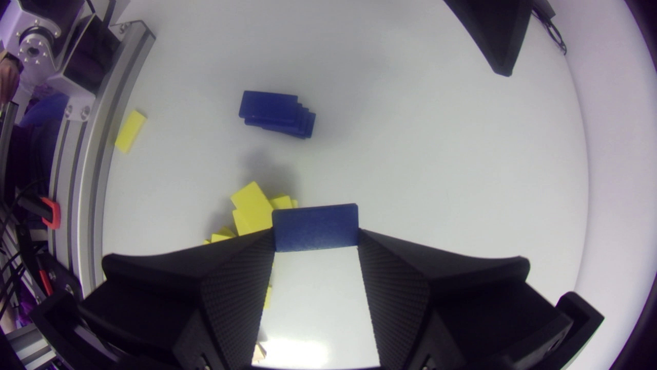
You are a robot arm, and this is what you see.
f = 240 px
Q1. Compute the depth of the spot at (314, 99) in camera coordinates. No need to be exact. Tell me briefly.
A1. Somewhere near 20 centimeters.

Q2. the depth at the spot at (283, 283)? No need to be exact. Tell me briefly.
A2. Roughly 18 centimeters from the viewpoint.

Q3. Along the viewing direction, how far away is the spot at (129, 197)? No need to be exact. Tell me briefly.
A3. Estimated at 17 centimeters.

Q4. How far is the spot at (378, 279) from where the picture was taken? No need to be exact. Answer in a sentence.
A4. The spot at (378, 279) sits about 10 centimeters away.

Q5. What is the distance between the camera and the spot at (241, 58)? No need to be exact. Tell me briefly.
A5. About 20 centimeters from the camera.

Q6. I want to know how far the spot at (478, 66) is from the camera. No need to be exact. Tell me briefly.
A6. 24 centimeters or so.

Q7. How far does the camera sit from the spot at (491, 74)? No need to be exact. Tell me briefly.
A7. Maybe 24 centimeters.

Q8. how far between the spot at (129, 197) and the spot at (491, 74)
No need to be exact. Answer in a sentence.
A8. It's about 46 centimeters.

